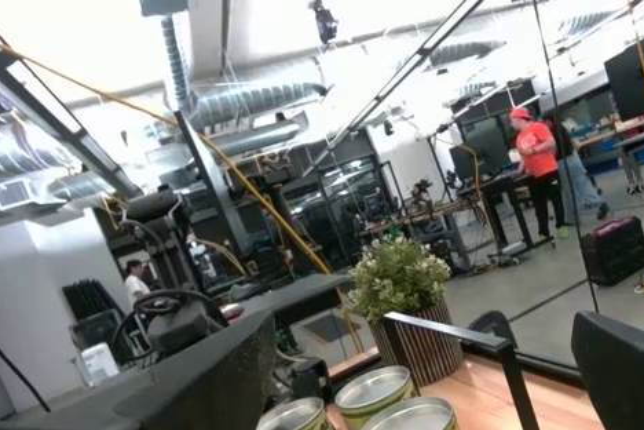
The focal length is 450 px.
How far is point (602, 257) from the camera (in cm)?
310.5
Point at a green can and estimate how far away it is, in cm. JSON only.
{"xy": [381, 387], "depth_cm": 37.8}
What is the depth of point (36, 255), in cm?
452.7
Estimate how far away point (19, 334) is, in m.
4.384
